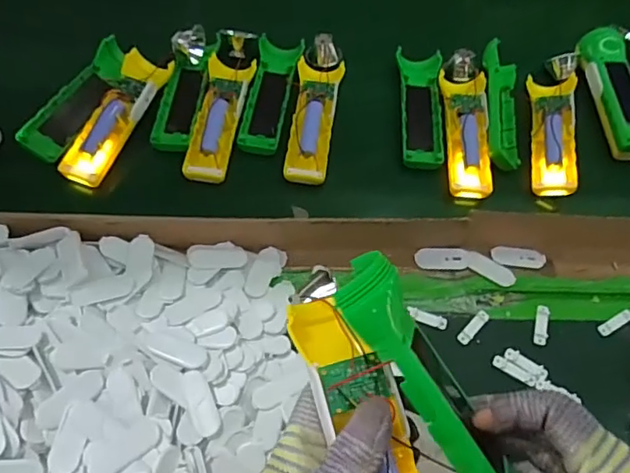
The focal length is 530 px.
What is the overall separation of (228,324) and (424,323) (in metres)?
0.17

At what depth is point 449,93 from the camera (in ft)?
1.96

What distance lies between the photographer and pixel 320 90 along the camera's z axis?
0.57m

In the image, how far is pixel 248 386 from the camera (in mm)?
401

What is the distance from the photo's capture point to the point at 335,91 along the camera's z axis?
1.896 ft

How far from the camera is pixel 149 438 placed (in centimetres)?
36.4

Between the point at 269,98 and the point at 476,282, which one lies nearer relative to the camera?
the point at 476,282

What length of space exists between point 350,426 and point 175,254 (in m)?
0.25

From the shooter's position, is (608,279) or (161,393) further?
(608,279)

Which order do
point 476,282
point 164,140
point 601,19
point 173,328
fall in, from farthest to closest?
1. point 601,19
2. point 164,140
3. point 476,282
4. point 173,328

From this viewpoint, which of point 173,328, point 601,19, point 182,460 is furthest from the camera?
point 601,19

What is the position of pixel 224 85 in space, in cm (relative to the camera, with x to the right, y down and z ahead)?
(-9.9, -16.4, 57.5)

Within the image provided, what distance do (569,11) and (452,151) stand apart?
498mm

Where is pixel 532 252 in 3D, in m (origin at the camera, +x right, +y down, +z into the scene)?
(0.206, 0.015, 0.500)

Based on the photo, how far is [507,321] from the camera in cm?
47.1

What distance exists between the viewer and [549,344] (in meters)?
0.46

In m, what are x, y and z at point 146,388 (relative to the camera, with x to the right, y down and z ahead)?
(-0.123, 0.111, 0.386)

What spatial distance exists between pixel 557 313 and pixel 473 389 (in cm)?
10.8

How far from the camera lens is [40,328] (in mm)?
392

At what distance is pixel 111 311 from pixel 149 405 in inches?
3.21

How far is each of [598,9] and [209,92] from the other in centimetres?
66.9

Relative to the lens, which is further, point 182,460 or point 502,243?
point 502,243

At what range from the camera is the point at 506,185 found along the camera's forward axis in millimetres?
568
